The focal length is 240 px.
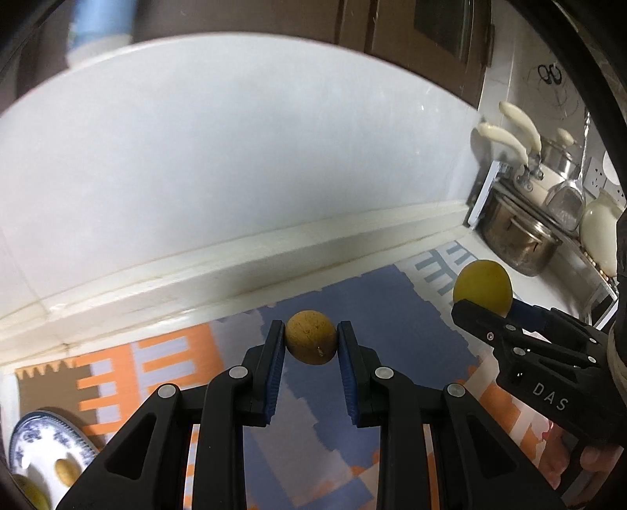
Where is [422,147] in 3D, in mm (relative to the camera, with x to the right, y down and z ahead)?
(149, -159, 269)

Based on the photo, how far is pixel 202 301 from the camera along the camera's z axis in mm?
229

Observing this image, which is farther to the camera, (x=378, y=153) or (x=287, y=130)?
(x=378, y=153)

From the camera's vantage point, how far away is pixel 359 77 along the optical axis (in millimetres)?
168

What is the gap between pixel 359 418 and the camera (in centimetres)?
6.2

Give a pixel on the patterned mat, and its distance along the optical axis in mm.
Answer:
[392,334], 234 mm

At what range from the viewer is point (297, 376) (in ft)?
0.629

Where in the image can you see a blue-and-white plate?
(42, 443)

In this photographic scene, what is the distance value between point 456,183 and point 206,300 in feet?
1.461

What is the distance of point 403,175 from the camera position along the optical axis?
28.5 cm

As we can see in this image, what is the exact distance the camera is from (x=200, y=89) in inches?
4.79

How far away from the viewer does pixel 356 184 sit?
0.847 ft

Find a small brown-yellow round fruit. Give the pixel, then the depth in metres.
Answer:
(310,342), 0.108 metres

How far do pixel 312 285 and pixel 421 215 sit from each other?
0.218 m

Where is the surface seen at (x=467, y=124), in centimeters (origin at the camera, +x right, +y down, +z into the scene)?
(25.6, -23.1, 27.9)

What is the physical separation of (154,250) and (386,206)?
0.284m

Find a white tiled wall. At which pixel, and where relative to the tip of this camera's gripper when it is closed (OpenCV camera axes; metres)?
(274, 156), offset (-0.031, -0.129, 0.059)

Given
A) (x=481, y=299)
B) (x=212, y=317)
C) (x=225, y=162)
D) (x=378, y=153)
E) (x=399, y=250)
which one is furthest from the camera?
(x=399, y=250)

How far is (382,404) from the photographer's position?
6.4 centimetres

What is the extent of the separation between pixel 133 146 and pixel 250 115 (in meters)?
0.093

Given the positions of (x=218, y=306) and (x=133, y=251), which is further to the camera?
(x=218, y=306)
